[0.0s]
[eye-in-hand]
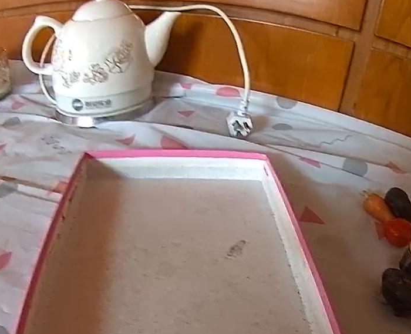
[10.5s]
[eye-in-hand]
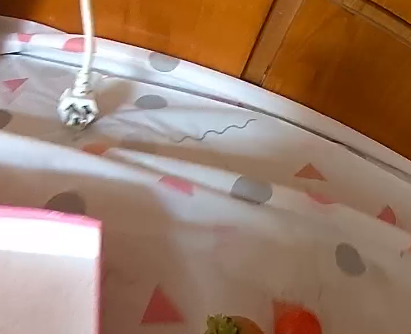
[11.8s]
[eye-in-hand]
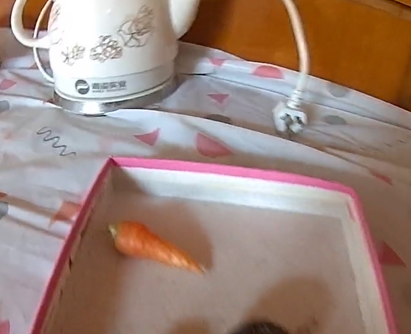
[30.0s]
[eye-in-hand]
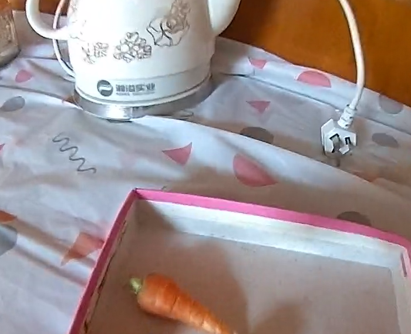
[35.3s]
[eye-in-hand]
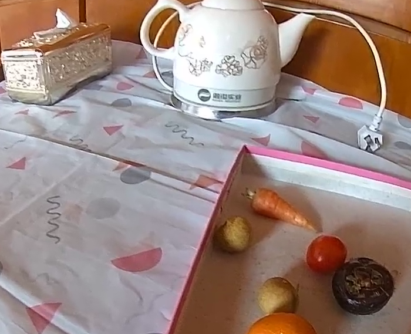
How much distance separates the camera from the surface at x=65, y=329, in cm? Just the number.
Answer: 19.7
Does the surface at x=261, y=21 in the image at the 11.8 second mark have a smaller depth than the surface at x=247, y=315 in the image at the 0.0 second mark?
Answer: No
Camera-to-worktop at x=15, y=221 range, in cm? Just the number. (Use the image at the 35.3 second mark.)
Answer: 28.7
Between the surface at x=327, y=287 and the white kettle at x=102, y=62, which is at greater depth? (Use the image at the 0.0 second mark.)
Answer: white kettle at x=102, y=62
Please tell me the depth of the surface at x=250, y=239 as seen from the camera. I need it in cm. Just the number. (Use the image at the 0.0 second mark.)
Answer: 29.0
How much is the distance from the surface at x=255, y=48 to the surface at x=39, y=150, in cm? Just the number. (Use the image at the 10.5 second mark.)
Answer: 22.8
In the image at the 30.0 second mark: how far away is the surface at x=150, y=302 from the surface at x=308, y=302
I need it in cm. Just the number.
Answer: 9.3
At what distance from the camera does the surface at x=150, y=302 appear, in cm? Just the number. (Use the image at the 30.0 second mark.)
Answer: 17.7
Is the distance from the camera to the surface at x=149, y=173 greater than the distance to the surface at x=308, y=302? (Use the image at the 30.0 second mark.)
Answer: Yes
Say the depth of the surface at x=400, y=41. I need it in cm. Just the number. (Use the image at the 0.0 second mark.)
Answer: 44.8
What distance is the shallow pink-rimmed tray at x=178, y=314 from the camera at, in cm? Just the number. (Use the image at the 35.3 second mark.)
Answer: 18.2
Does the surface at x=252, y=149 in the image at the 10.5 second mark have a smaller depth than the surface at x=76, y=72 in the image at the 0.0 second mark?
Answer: Yes
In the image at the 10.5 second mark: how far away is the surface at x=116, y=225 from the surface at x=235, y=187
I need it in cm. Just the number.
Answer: 9.1
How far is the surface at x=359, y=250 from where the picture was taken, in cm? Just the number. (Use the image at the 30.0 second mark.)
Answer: 21.5
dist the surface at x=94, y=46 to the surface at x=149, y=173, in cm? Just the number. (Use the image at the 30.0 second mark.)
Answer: 13.1
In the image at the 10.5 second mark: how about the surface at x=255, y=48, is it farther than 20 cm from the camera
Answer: Yes
